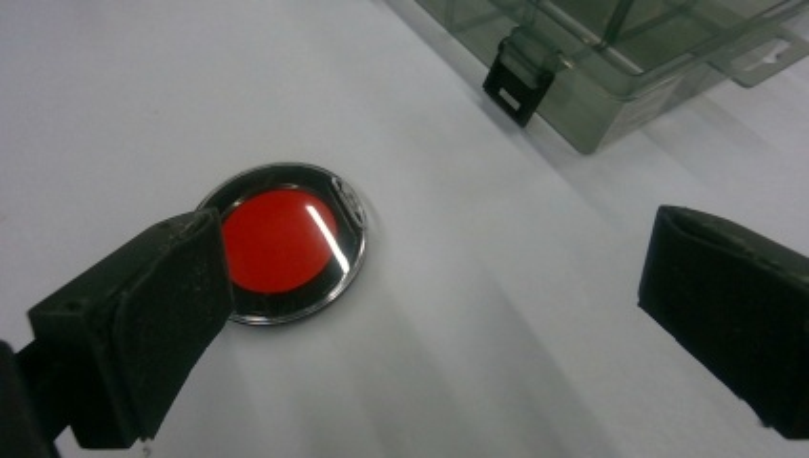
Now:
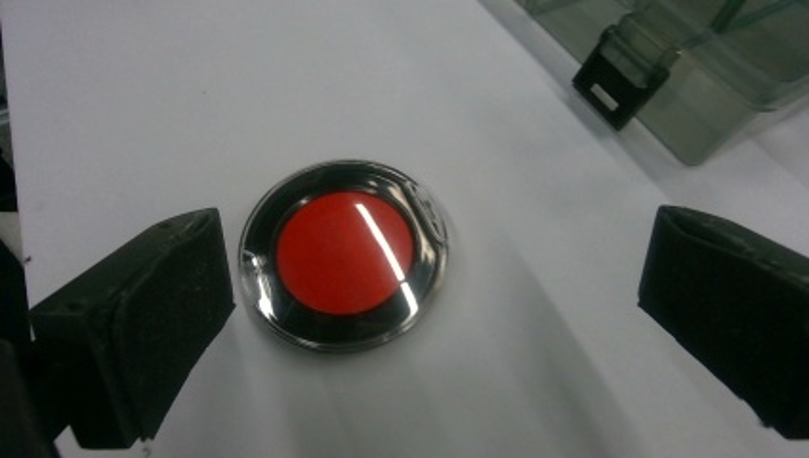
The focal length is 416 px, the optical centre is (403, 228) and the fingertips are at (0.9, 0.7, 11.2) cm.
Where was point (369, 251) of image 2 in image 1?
[300, 239]
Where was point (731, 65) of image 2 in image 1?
[598, 65]
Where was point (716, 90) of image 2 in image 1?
[592, 86]
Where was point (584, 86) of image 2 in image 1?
[493, 91]
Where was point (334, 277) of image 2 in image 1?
[269, 262]
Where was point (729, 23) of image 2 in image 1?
[620, 32]
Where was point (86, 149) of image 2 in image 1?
[47, 167]
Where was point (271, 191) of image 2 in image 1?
[212, 194]
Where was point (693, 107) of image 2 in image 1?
[588, 104]
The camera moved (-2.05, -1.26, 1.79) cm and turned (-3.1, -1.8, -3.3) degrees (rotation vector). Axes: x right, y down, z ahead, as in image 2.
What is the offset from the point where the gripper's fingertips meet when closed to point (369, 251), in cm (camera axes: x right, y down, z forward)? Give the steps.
Same point in image 1: (300, 239)
Lens distortion: small
Without the rotation = (300, 239) rotated by (3.1, 1.8, 3.3) degrees = (314, 211)
Shift in x = 314 - 369 = -55 px
Pixels from centre = 314 - 403 = -89 px
Depth = (focal length × move right - pixels from centre × move ahead) / shift = (416 × (-2.05) - (-89) × 1.79) / (-55) = (-852.8 - (-159.31)) / (-55) = -693.49 / (-55) = 12.6 cm
Right of the camera = (x - centre x) × depth / focal length = (369 - 403) × 12.6 / 416 = -1.0 cm
Down from the camera = (y - centre y) × depth / focal length = (251 - 228) × 12.6 / 416 = 0.7 cm
From the fingertips = (right, down, depth) - fingertips = (-1.0, 0.7, 12.6) - (0.9, 0.7, 11.2) = (-1.9, 0.0, 1.4) cm
If I closed now, would that point be between the fingertips? maybe
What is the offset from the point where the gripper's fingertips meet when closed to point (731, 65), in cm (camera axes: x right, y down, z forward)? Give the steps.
Same point in image 1: (598, 65)
Lens distortion: small
Without the rotation = (598, 65) rotated by (3.1, 1.8, 3.3) degrees = (629, 48)
Shift in x = 629 - 731 = -102 px
Pixels from centre = 629 - 403 = 226 px
Depth = (focal length × move right - pixels from centre × move ahead) / shift = (416 × (-2.05) - 226 × 1.79) / (-102) = (-852.8 - 404.54) / (-102) = -1257.34 / (-102) = 12.3 cm
Right of the camera = (x - centre x) × depth / focal length = (731 - 403) × 12.3 / 416 = 9.7 cm
Down from the camera = (y - centre y) × depth / focal length = (65 - 228) × 12.3 / 416 = -4.8 cm
From the fingertips = (right, down, depth) - fingertips = (9.7, -4.8, 12.3) - (0.9, 0.7, 11.2) = (8.8, -5.5, 1.1) cm
If I closed now, would that point be between the fingertips? no
